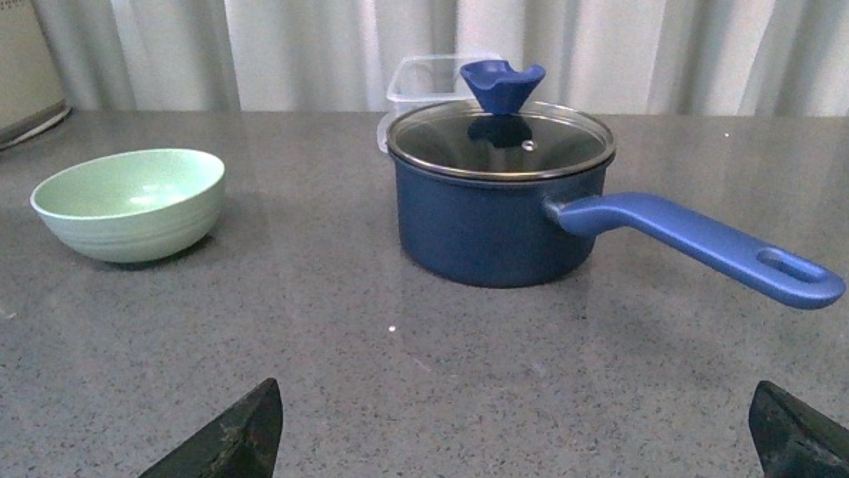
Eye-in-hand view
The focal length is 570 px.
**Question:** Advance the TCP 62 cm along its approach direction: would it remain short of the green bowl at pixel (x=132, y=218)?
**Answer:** no

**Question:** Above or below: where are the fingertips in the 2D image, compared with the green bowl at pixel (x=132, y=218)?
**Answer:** below

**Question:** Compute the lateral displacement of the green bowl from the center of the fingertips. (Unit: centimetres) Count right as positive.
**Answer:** -23.4

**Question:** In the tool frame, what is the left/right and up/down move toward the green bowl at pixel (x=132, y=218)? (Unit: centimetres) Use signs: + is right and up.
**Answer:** -23.4, -9.6

